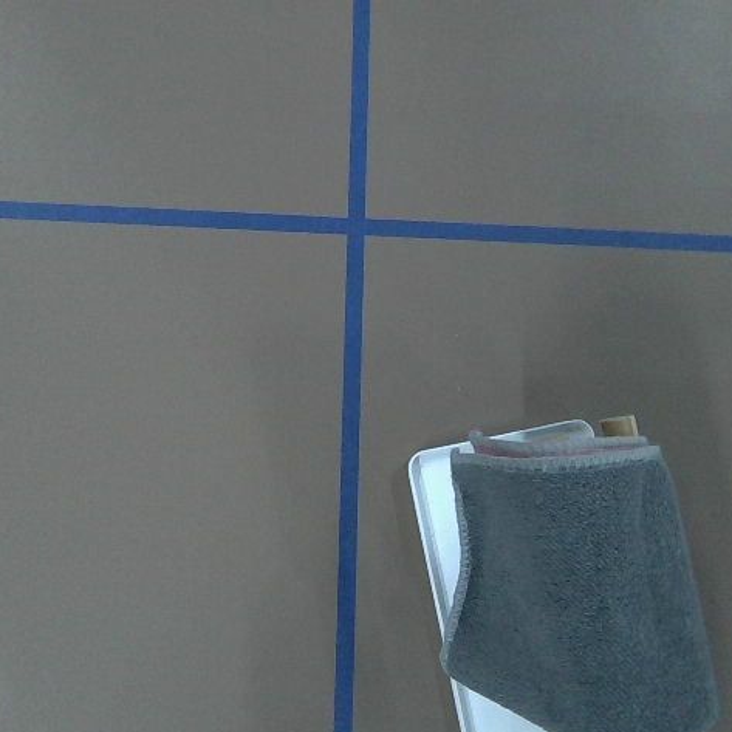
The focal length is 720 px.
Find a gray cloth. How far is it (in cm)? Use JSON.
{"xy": [576, 627], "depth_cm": 26.6}
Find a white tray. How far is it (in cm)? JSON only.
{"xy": [477, 720], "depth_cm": 38.5}
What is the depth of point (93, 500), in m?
0.386
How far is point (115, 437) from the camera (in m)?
0.390
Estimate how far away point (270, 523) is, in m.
0.390
